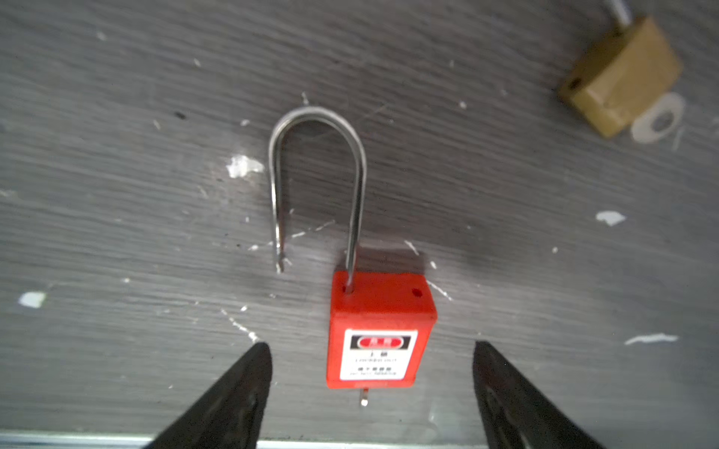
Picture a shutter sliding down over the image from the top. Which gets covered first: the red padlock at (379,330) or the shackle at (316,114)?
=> the shackle
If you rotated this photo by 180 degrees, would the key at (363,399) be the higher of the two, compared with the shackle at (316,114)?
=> yes
